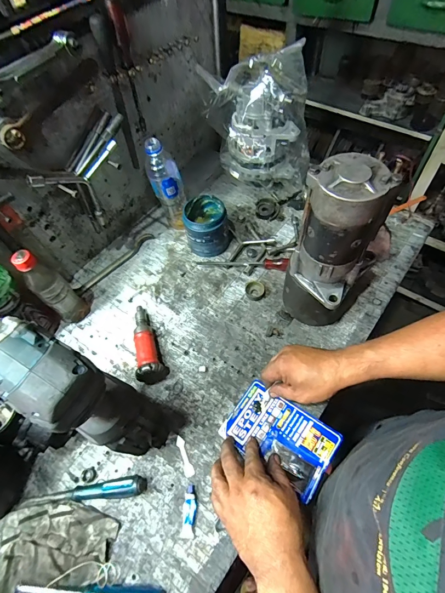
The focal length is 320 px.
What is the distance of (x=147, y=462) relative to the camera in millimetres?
516

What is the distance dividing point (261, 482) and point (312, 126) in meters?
1.681

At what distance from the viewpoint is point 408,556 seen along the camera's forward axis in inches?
9.11

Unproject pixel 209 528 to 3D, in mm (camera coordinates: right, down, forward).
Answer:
(-19, 335, 463)

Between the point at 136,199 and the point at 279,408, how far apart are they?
1.830 ft

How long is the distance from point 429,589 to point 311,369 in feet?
0.878

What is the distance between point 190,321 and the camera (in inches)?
25.21

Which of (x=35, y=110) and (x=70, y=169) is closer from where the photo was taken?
(x=35, y=110)

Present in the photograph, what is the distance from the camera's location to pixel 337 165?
0.364 m

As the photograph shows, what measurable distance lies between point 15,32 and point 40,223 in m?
0.279

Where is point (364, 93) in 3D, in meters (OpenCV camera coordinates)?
(0.635, -0.907, 1.434)

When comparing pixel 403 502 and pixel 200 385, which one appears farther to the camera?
pixel 200 385

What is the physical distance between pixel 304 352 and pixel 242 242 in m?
0.321

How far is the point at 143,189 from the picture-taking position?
2.454ft

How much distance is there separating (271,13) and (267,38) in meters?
0.096

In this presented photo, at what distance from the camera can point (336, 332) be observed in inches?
23.77

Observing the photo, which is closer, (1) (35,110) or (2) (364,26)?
(1) (35,110)

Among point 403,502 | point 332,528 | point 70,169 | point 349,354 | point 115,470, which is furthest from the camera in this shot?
point 70,169

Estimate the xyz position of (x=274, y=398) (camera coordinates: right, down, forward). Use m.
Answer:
(0.089, 0.173, 0.542)

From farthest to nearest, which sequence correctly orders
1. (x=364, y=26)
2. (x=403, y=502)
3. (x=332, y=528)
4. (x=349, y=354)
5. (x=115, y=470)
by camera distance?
(x=364, y=26) > (x=115, y=470) > (x=349, y=354) > (x=332, y=528) > (x=403, y=502)

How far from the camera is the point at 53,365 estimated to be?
0.250 metres

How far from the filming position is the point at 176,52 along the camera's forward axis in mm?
624

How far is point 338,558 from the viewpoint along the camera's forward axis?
1.036 feet
